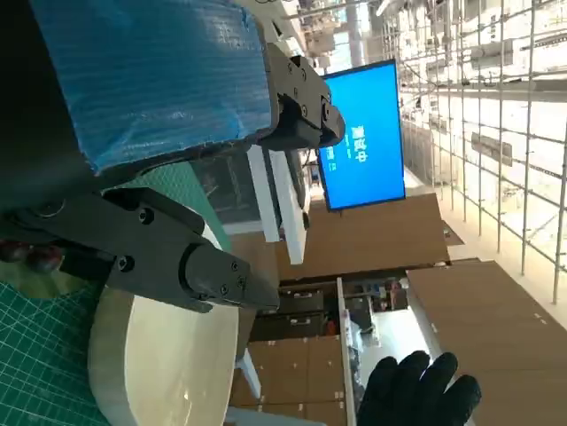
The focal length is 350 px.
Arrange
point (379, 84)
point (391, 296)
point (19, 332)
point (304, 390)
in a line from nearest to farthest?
point (19, 332), point (379, 84), point (304, 390), point (391, 296)

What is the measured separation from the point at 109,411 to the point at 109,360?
41 mm

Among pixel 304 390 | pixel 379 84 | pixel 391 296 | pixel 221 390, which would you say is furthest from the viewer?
pixel 391 296

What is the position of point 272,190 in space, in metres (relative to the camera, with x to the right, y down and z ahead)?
(-0.039, -0.097, 1.365)

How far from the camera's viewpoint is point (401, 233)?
3.708 m

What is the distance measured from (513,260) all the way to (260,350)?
285.1cm

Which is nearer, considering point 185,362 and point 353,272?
point 185,362

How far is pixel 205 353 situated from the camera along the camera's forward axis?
1.461 ft

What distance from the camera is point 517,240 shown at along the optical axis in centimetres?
359.2

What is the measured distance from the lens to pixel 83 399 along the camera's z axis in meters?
0.278

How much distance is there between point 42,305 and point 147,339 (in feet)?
0.420

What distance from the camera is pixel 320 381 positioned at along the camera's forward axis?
2.336 metres

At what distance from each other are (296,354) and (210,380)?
7.545ft

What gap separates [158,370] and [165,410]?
4.3 cm

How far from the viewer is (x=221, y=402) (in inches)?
15.96

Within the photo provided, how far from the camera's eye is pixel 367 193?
1491 mm

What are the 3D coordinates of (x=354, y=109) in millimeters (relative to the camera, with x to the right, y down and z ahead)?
(280, -408, 1341)

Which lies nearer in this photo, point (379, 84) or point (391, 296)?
point (379, 84)

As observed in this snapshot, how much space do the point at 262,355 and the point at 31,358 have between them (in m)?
2.533

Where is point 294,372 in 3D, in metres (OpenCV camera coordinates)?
(0.086, 1.097, 2.420)

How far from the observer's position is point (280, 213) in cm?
142.5

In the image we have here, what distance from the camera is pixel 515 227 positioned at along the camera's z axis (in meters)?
3.614

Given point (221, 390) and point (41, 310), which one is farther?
point (221, 390)
